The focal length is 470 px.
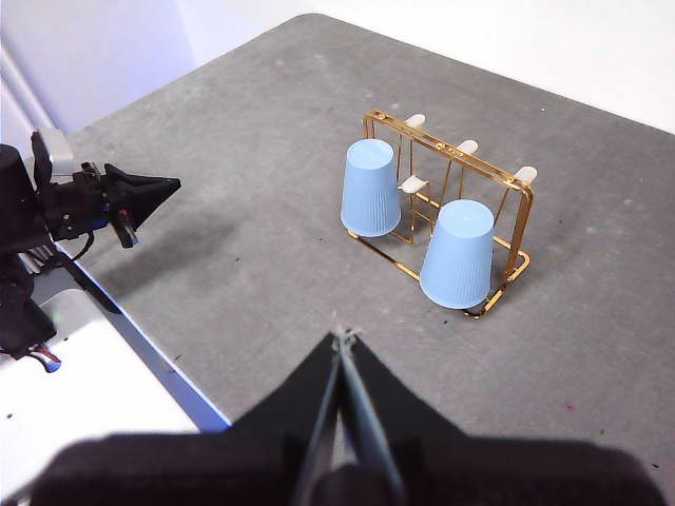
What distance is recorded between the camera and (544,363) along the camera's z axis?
0.536m

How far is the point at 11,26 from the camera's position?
115.4 cm

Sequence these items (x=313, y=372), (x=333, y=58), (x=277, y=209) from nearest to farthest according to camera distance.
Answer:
1. (x=313, y=372)
2. (x=277, y=209)
3. (x=333, y=58)

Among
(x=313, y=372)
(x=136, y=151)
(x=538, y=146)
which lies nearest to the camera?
(x=313, y=372)

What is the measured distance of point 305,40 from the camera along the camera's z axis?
1.033 metres

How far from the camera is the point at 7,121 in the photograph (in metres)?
1.280

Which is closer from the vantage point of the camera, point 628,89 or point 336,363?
point 336,363

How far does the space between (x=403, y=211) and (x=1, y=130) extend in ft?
3.950

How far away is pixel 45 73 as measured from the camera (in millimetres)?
1264

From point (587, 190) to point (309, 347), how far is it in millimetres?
463

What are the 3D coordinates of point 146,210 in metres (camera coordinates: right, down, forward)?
(-0.233, -0.048, 0.555)

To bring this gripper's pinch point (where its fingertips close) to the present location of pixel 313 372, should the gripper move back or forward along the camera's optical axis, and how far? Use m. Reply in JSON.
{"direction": "back", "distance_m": 0.031}

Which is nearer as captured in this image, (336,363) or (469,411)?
(336,363)

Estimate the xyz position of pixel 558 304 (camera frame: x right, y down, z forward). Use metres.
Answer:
(0.259, 0.064, 0.582)

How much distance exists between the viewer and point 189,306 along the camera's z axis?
2.025 ft

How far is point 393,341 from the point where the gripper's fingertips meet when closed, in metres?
0.444

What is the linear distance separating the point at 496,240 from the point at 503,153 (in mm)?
186

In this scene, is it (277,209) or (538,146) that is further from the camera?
(538,146)

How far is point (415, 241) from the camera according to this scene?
65.9 cm

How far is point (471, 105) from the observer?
846 millimetres

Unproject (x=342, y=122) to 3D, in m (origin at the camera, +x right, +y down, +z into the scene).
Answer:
(-0.007, -0.228, 0.840)

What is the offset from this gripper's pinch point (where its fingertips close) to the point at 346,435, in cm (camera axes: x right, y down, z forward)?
(0.0, 1.8, -1.9)

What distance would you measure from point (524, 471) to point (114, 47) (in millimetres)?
1546

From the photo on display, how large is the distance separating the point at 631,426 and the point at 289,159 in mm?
589

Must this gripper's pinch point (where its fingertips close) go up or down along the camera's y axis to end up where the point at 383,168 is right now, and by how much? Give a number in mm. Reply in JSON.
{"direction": "up", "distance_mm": 122}

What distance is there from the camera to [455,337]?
564 millimetres

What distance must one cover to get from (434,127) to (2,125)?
1.176 m
